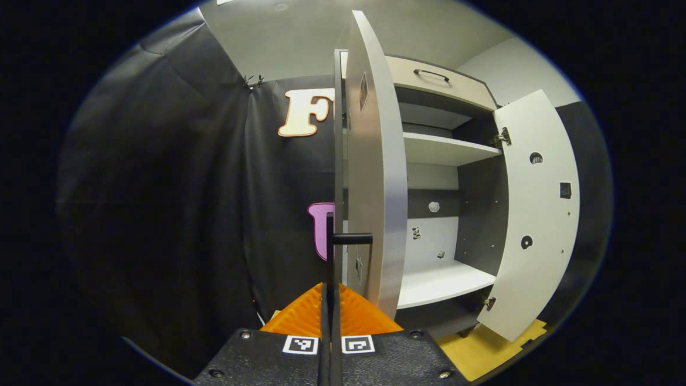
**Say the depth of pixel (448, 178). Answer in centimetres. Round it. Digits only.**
17

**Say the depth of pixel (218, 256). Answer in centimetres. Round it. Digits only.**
14

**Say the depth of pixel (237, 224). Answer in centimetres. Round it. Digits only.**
17

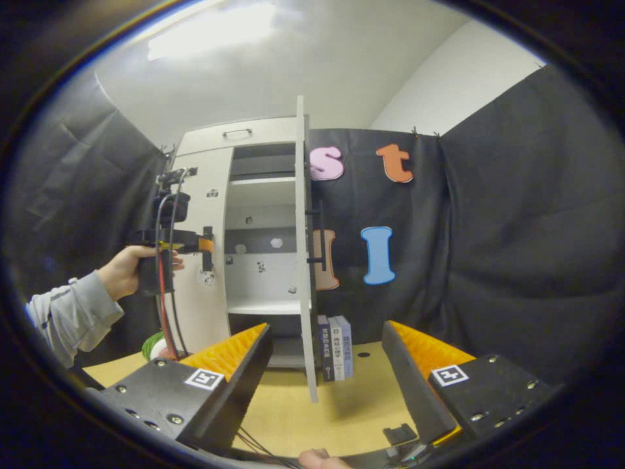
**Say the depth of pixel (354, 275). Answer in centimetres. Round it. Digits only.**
98

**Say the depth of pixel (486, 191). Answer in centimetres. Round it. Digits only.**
72

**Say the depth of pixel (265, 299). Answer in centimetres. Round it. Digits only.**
83

